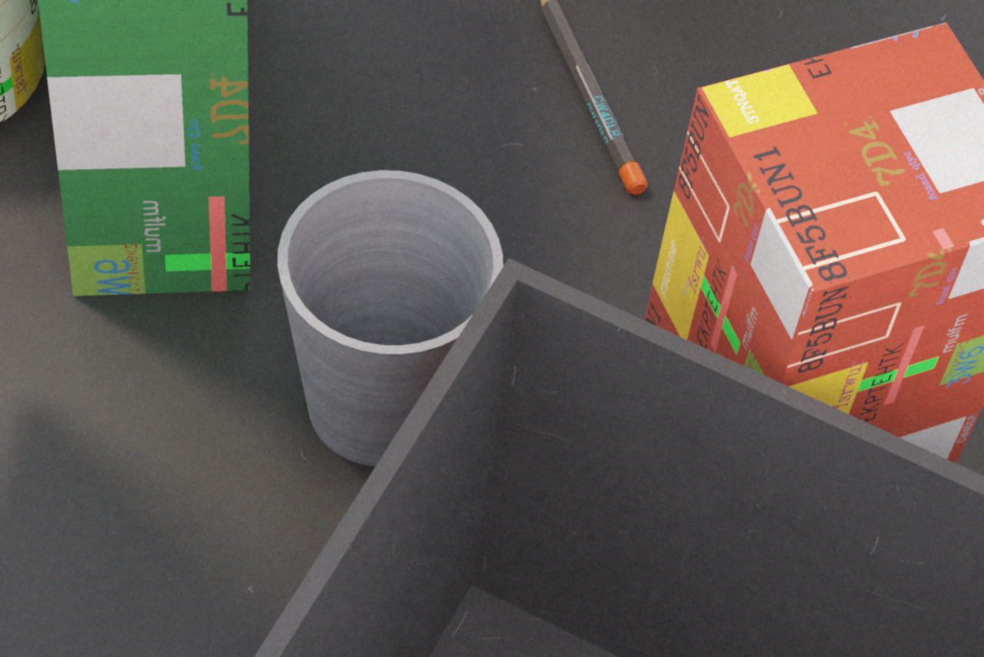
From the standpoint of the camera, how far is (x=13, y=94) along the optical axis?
834 millimetres

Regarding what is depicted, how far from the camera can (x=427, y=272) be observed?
2.524 ft

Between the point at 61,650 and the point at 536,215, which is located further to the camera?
the point at 536,215

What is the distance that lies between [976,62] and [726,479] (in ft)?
1.04

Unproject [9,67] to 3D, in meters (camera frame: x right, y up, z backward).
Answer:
(-0.166, 0.090, -0.822)

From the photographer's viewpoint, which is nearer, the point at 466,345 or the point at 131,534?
the point at 466,345

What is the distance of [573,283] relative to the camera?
82.6 centimetres

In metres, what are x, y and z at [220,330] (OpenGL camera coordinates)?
(-0.091, -0.001, -0.804)

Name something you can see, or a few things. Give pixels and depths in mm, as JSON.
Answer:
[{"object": "cup", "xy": [380, 291], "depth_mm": 781}]

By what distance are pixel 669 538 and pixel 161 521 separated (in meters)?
0.18

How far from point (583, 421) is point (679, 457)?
0.093ft

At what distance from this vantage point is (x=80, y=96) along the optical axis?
0.72 m

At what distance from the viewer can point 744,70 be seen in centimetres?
88.6

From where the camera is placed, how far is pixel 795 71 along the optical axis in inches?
24.42

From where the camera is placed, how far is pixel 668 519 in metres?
0.67

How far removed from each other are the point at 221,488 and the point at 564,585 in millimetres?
121

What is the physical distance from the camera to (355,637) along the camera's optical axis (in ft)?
2.04

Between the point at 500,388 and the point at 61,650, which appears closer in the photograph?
the point at 500,388
